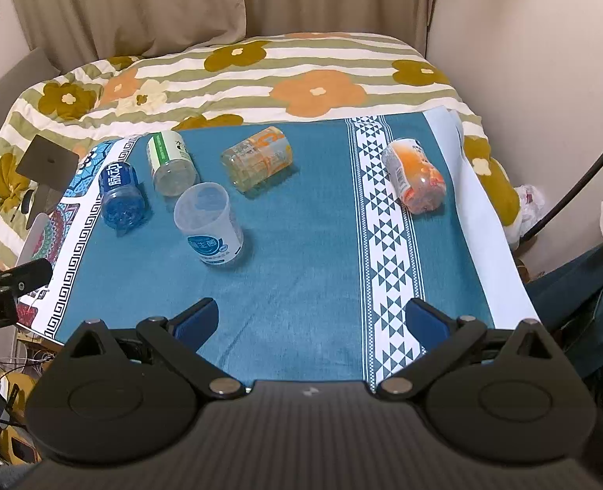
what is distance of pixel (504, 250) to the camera Approximately 247 mm.
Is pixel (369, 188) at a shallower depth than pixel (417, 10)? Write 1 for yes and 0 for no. 1
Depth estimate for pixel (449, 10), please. 816 mm or so.
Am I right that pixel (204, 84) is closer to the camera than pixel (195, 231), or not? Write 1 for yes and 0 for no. 0
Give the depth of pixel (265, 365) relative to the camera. 267 mm.
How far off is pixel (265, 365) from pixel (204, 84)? Approximately 996 mm.
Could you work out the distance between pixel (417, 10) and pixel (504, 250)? Close to 1402 mm.
